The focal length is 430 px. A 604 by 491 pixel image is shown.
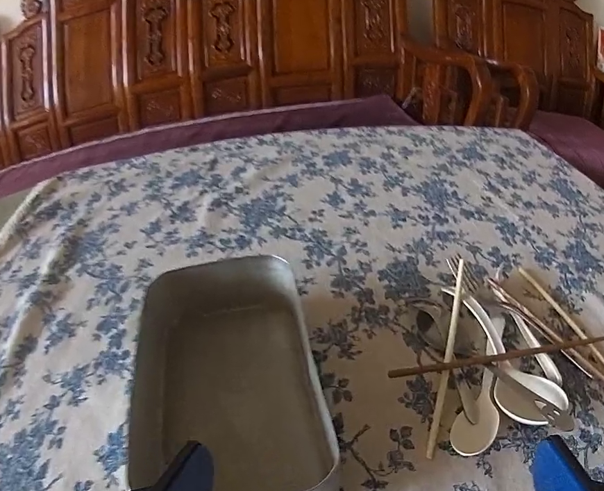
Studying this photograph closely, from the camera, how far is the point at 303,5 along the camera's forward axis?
1.256 m

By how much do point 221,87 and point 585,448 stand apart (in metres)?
1.364

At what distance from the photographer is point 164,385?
1.035 ft

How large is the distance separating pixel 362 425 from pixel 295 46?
1295 millimetres

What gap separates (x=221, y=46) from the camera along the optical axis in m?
1.278

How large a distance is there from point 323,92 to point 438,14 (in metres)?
0.500

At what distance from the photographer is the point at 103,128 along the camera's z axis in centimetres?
131.4

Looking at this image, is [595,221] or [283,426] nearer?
[283,426]

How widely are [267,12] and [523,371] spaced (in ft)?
4.348

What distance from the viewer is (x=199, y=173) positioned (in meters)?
0.652

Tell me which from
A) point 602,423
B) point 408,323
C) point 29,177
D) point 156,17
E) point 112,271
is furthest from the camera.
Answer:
point 156,17

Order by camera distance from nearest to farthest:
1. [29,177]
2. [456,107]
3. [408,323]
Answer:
[408,323], [456,107], [29,177]

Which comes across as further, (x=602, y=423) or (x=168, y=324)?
(x=168, y=324)

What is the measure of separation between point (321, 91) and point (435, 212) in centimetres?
97.7

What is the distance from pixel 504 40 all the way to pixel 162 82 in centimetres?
119.3

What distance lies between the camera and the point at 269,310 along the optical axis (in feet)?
1.238

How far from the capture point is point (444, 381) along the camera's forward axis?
29.0 centimetres

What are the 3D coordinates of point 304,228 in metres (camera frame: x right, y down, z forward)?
(0.003, -0.019, 0.490)

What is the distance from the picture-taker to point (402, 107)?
1272 millimetres

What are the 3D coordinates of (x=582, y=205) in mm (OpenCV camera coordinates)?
(413, -77, 543)

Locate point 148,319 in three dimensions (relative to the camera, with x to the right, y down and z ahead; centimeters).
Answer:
(-12.3, 5.4, 32.1)

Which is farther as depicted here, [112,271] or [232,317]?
[112,271]

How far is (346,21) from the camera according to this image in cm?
128.0
